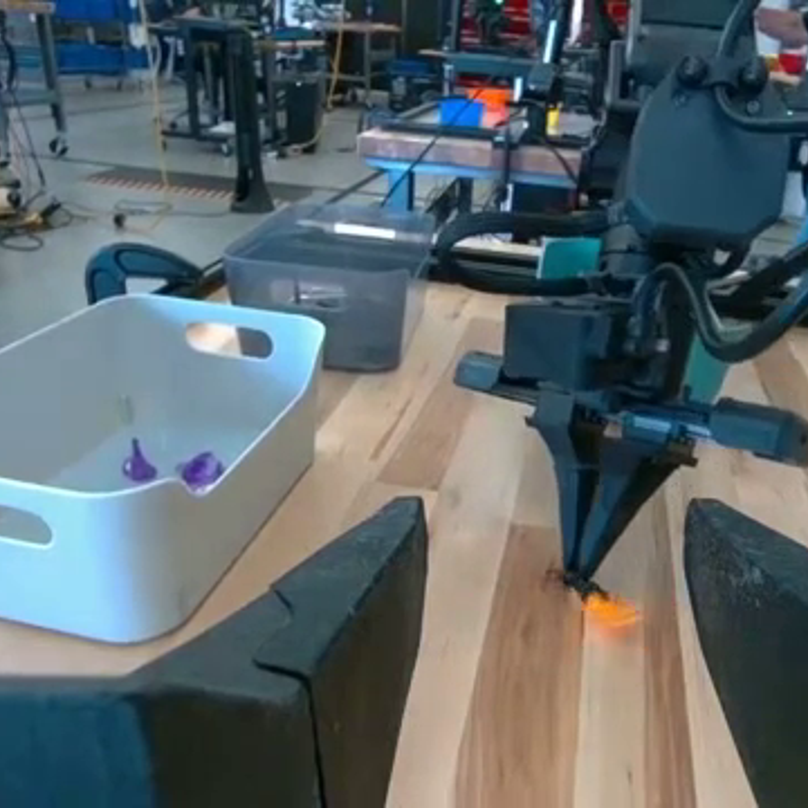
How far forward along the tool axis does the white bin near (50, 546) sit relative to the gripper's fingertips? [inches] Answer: 5.8 inches
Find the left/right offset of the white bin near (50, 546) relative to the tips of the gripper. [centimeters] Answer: 18.3 centimeters left
